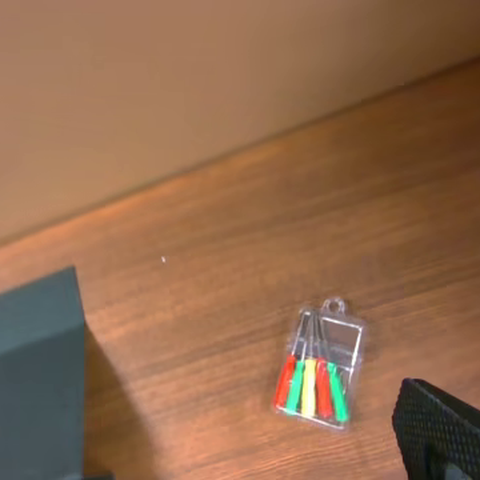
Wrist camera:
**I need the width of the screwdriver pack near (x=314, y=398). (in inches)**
3

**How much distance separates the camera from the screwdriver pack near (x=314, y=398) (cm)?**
42

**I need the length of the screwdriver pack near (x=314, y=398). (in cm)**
13

